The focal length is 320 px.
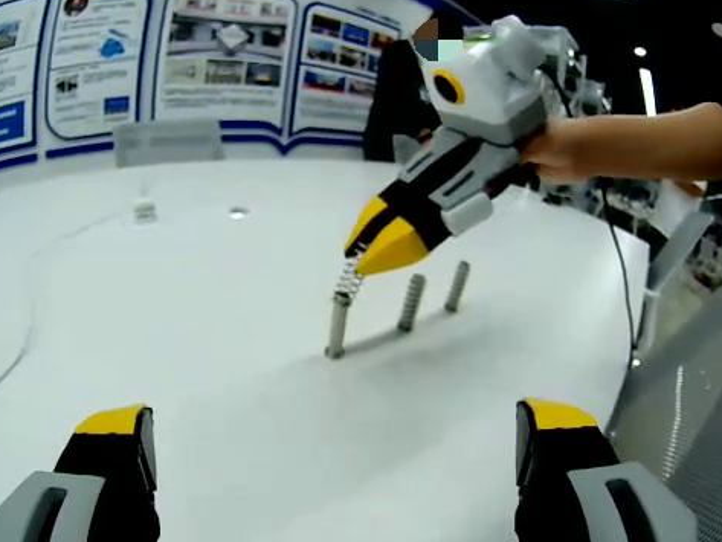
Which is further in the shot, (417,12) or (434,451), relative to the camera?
(417,12)

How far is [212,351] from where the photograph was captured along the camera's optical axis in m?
0.236

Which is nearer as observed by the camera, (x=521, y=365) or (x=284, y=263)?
(x=521, y=365)

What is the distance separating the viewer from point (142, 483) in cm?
5.8

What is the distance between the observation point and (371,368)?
0.256m

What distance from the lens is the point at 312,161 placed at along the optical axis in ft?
3.834

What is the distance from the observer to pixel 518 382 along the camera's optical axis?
25.9 centimetres

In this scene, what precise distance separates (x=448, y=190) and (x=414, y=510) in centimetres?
19.8

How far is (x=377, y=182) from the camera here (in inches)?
37.99

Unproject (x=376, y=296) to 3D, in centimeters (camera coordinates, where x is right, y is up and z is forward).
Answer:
(1.7, -2.9, 36.0)

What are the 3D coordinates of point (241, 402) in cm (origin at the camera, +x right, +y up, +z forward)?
(-8.1, -9.2, 20.0)

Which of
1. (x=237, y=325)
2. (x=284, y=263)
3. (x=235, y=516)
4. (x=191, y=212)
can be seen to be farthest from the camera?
(x=191, y=212)

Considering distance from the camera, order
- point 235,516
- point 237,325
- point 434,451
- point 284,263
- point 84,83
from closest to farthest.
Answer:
1. point 235,516
2. point 434,451
3. point 237,325
4. point 284,263
5. point 84,83

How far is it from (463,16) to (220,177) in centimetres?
345.6

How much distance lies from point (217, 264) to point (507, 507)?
37.7 centimetres

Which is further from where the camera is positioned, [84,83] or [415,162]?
[84,83]

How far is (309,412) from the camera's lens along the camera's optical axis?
20.5 cm

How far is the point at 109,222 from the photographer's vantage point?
0.415m

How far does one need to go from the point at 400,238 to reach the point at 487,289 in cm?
26.8

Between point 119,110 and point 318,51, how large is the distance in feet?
4.908

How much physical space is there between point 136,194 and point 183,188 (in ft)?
0.377

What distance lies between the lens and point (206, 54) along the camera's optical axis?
158.1 centimetres

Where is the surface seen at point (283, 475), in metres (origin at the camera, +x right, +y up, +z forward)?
(-0.042, -0.121, 0.158)
